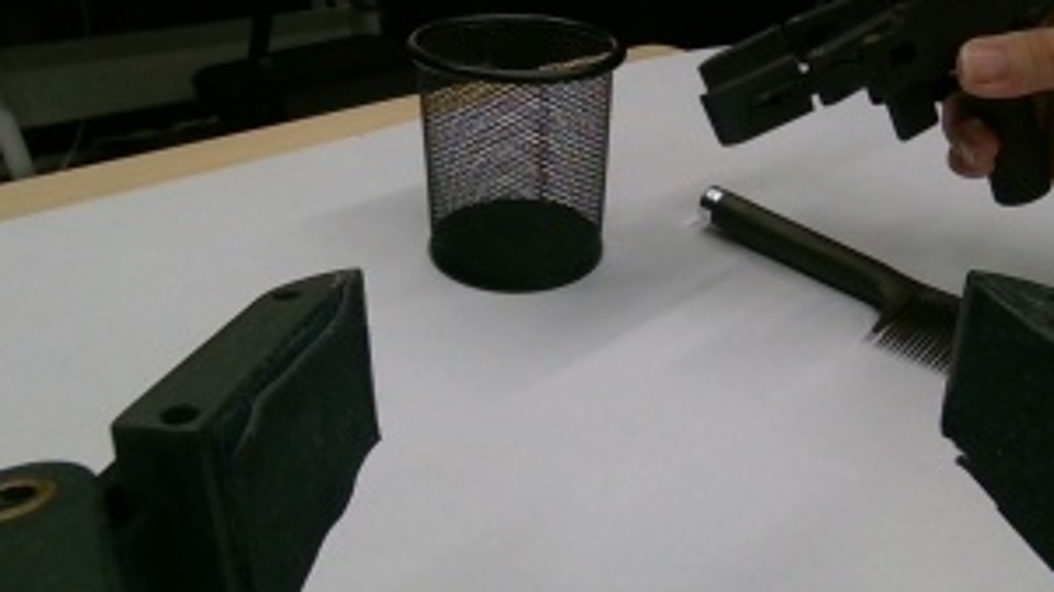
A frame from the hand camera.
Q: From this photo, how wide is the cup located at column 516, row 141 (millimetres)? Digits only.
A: 76
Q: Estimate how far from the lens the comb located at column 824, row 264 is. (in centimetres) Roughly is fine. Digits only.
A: 35
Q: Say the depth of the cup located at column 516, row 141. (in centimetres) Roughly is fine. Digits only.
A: 30
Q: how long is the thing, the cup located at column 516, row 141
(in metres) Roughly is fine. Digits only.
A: 0.13
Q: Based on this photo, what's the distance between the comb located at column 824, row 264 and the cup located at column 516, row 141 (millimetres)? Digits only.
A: 154
